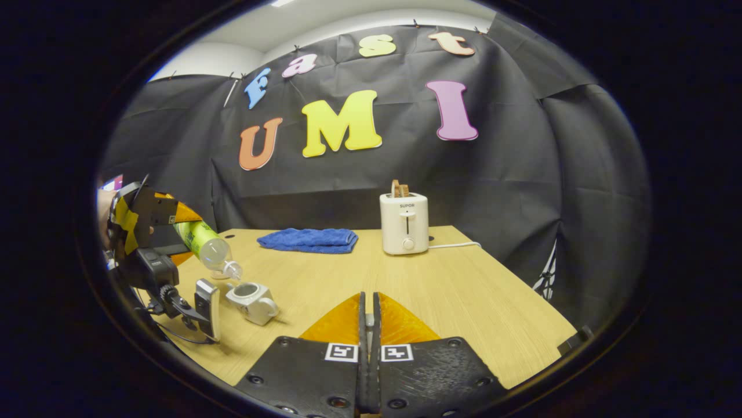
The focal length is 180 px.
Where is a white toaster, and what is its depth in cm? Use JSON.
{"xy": [403, 209], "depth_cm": 45.2}
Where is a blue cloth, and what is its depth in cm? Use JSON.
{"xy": [328, 241], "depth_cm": 55.6}
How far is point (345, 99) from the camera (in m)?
0.658
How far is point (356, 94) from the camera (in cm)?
64.0
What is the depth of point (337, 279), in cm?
37.2
